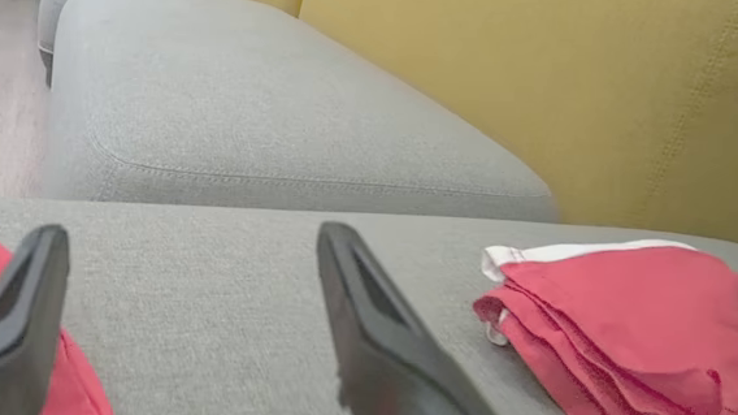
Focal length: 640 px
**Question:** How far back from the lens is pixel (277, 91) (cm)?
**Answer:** ~76.1 centimeters.

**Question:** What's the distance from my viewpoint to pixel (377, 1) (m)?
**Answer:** ~1.299 meters.

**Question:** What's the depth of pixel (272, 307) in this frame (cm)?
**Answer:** ~31.7 centimeters.

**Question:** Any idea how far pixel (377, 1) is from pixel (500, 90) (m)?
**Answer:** ~0.439 meters.

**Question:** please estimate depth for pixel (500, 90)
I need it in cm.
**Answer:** ~97.0 centimeters.

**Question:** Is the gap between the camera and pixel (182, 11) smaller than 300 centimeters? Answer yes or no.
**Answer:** Yes.

